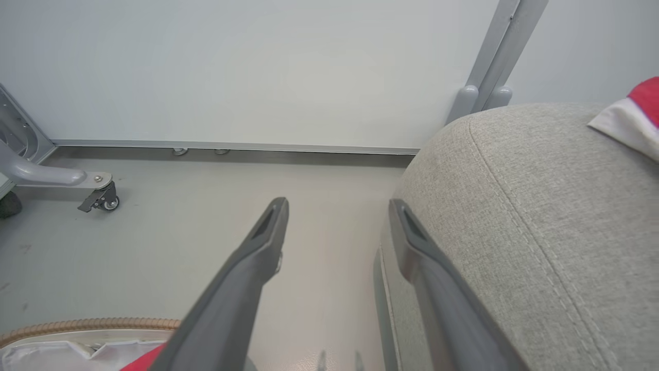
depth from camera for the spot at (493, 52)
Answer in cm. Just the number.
43.5

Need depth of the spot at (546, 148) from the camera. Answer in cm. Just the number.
18.3

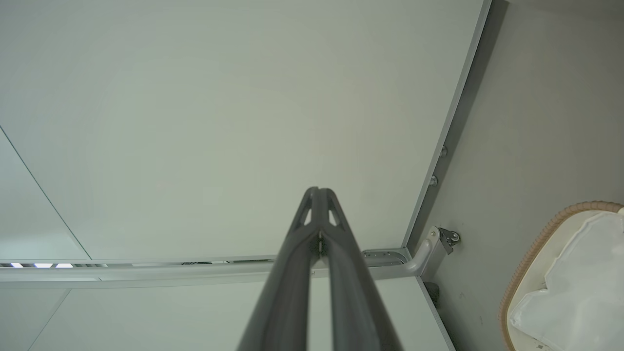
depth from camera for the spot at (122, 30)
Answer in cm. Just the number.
47.8

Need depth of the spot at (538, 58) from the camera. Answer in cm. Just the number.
45.4

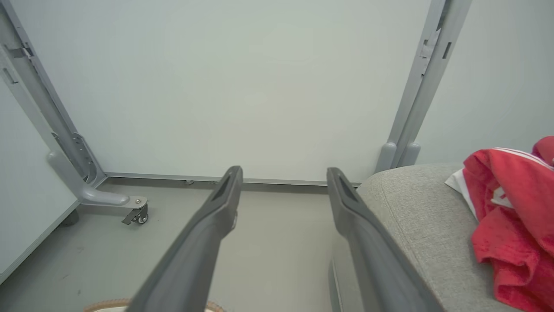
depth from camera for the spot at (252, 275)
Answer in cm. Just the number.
53.0

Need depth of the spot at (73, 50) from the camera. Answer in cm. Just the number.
50.8

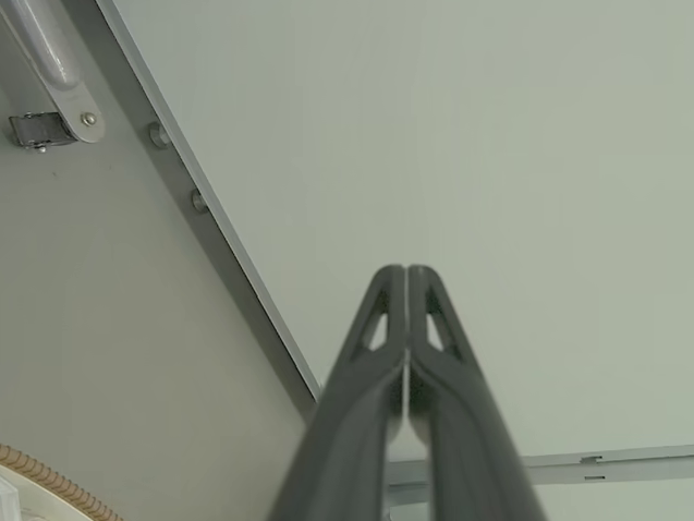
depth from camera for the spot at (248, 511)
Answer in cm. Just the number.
77.8

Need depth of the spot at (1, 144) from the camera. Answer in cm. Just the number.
55.3

